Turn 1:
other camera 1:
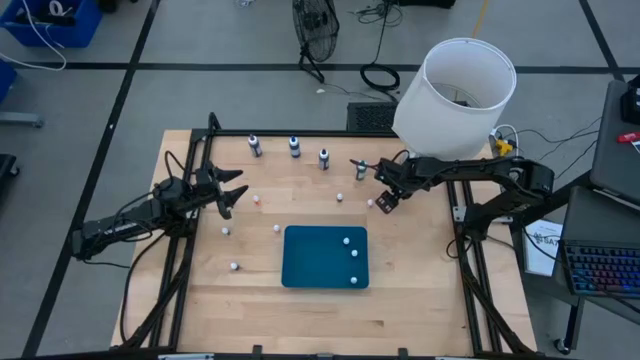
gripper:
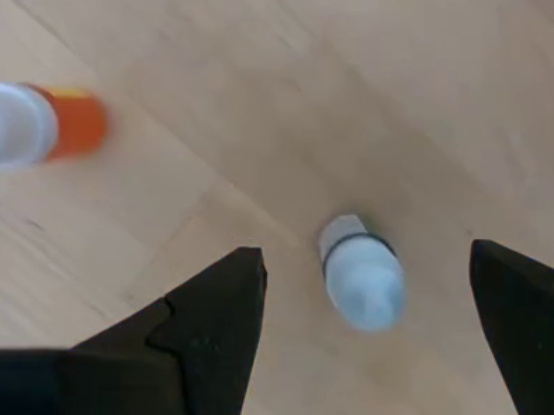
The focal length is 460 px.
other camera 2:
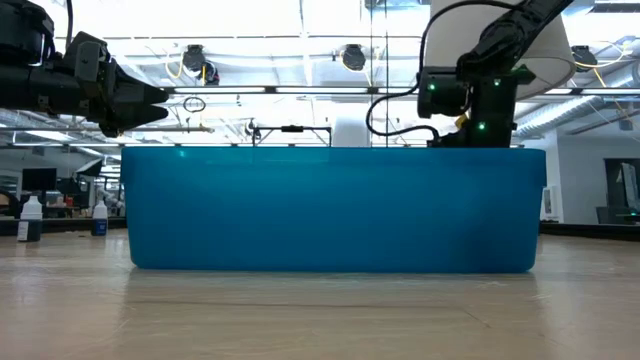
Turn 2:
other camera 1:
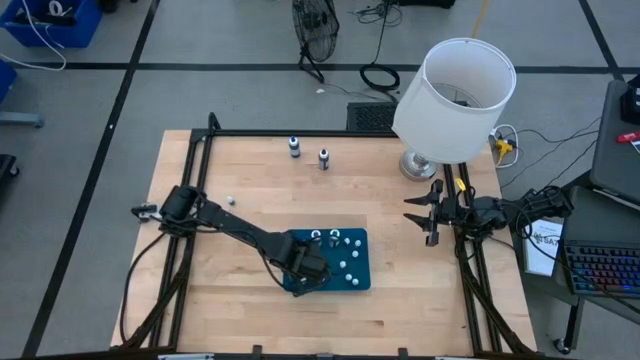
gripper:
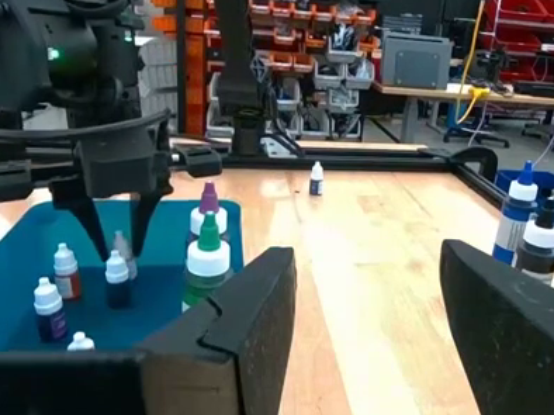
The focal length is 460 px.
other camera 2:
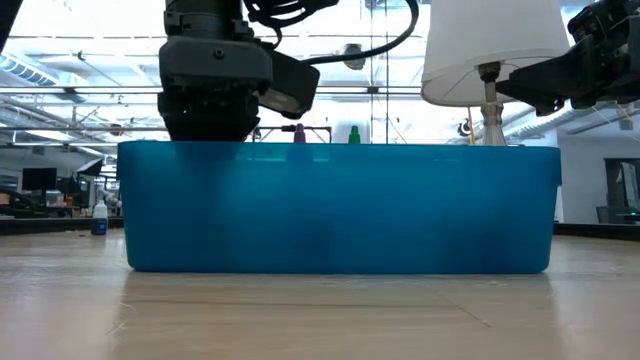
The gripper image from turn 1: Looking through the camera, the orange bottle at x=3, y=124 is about 8.7 cm away.
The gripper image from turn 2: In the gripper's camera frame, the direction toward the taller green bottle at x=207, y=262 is down.
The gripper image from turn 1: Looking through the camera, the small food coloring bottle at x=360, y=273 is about 9.2 cm away.
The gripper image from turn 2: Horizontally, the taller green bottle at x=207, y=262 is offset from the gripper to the left.
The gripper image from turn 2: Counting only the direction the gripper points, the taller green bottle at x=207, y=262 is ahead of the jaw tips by 15.9 cm.
